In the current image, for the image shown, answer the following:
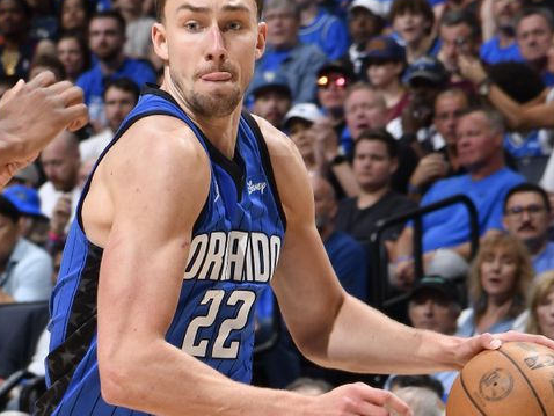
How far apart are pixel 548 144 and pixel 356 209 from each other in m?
1.52

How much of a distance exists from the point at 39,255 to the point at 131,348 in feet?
20.8

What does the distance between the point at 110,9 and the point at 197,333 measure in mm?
9381

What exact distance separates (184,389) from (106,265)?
0.37 m

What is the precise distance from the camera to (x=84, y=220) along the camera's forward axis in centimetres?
400

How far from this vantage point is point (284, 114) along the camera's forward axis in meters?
11.0

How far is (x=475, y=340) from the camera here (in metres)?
4.16

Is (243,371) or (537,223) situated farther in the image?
(537,223)

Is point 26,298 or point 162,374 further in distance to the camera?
point 26,298

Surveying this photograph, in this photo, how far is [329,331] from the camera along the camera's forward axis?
4.49 m

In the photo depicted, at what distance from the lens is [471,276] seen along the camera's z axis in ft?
27.6

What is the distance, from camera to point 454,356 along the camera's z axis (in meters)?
4.18

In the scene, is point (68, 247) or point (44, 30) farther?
point (44, 30)

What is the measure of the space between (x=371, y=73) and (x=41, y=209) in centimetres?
256

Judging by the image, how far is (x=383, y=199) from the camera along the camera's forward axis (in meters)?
9.66

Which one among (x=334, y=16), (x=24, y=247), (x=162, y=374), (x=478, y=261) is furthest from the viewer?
(x=334, y=16)

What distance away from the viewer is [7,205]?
9.84 metres

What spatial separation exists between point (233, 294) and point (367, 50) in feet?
24.0

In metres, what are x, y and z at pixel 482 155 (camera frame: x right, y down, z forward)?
(1.28, -0.32, 9.56)

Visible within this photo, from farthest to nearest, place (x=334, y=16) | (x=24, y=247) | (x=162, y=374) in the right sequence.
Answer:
(x=334, y=16), (x=24, y=247), (x=162, y=374)

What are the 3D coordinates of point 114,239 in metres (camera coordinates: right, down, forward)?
(-0.39, 0.08, 3.71)

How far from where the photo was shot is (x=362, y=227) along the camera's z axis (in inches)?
376

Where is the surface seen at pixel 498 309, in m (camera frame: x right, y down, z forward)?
(1.19, 0.55, 8.28)
